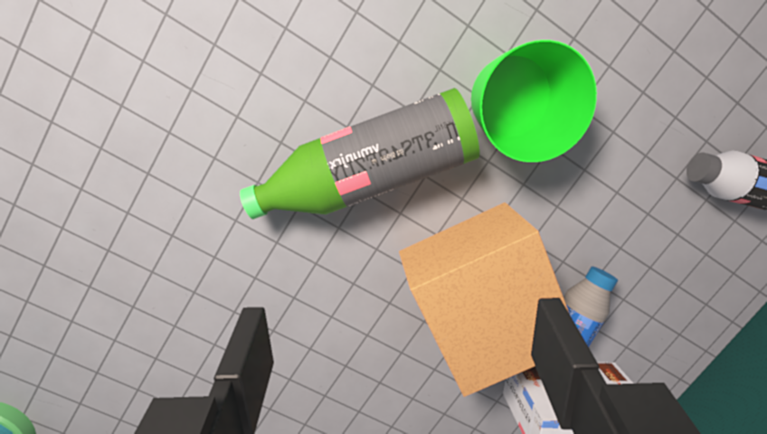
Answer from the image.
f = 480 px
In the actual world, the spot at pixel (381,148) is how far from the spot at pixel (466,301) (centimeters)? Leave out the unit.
16
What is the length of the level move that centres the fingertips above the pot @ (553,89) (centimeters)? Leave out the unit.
16
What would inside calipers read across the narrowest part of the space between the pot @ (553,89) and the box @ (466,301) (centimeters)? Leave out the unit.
6
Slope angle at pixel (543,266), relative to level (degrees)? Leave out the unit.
0
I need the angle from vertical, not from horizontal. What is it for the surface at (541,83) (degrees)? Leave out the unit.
90
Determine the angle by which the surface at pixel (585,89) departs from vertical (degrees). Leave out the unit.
7
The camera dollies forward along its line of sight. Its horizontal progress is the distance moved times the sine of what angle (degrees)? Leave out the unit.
19
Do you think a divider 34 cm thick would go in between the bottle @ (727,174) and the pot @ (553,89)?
No.
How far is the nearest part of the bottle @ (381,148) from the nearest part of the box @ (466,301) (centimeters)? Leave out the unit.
7
